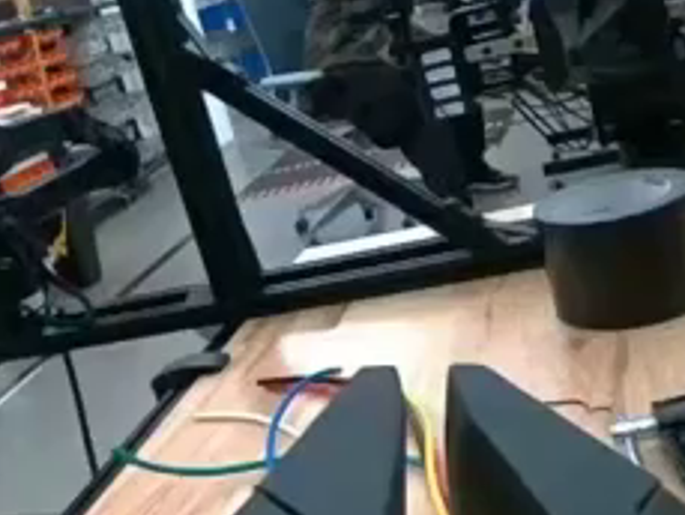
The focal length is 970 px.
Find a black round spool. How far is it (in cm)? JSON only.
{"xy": [623, 241], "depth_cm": 58.9}
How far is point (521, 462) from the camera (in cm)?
7.9
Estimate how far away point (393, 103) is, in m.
2.636
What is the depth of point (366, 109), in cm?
269.2
